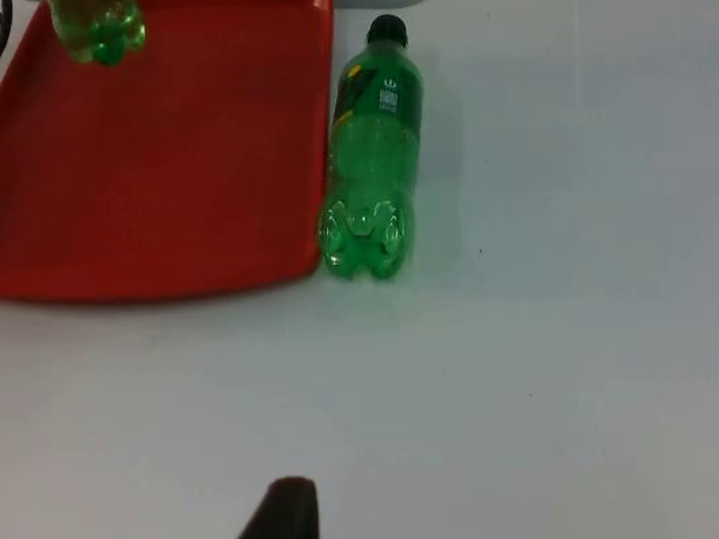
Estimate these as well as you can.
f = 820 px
- What's the depth of the tray near column 166, row 174 in this frame?
- roughly 23.3 inches
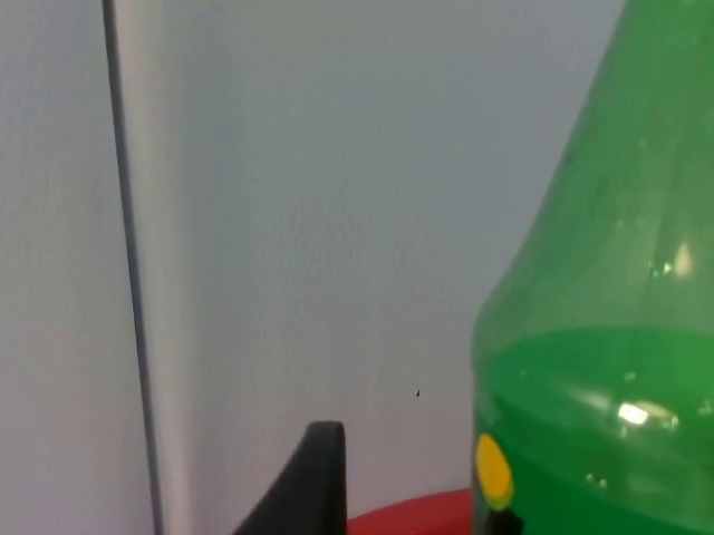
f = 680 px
- What's the depth of the point at column 634, row 242 in this frame?
- roughly 12.0 inches
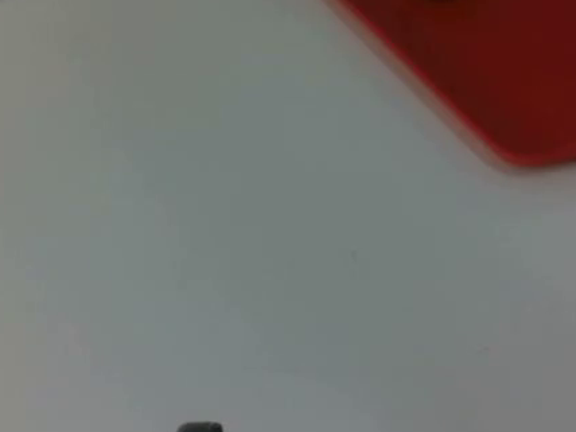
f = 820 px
- What's the depth of the table near column 81, row 252 in this frame?
- roughly 20.3 inches
